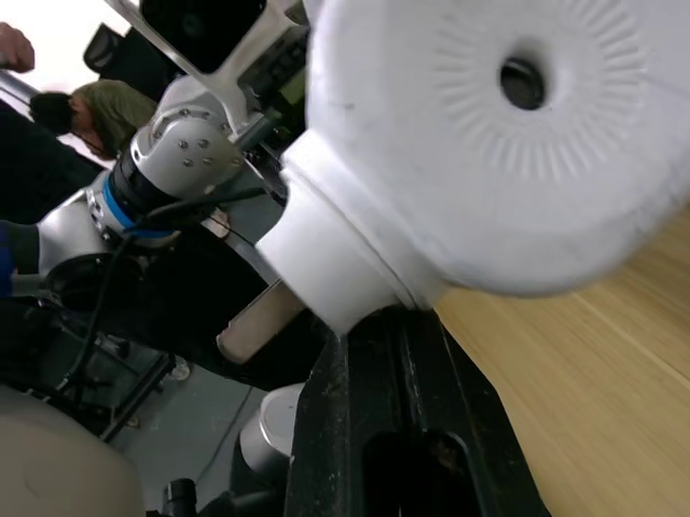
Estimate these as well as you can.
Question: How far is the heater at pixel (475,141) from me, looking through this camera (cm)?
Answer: 6.2

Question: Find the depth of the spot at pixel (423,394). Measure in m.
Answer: 0.060

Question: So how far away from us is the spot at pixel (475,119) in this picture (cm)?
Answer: 6.3

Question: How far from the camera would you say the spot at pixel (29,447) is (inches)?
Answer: 8.4

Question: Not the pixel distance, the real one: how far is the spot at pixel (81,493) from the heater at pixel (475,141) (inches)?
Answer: 10.1

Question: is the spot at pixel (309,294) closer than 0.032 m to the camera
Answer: No.

